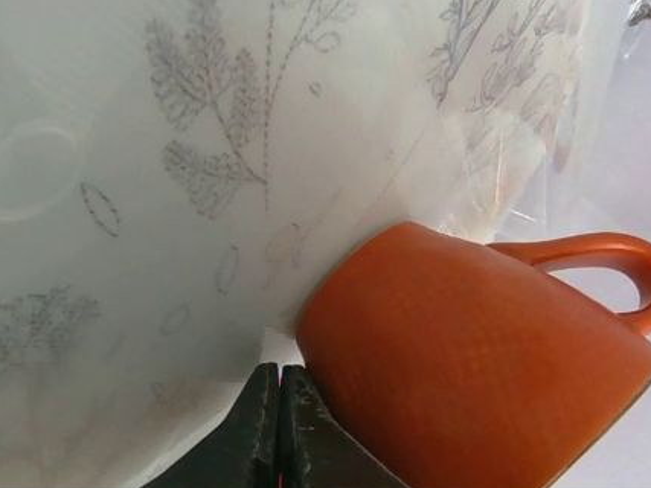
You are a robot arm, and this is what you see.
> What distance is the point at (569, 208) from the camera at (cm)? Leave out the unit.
22.1
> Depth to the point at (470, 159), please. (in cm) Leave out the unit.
15.7
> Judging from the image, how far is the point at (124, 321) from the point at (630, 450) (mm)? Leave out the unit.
214
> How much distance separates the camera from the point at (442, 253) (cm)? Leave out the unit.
13.4
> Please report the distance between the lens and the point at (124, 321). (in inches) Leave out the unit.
3.6
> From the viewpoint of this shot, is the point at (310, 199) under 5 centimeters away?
no
